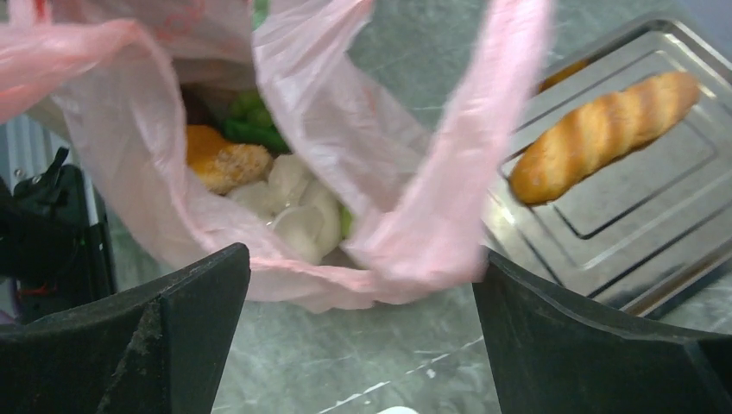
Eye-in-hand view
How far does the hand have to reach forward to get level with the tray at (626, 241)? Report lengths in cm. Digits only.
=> 12.2
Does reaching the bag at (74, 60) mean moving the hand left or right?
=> left
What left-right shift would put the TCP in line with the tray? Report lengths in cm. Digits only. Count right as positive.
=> +24.7
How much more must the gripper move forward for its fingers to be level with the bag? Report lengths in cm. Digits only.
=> 5.6
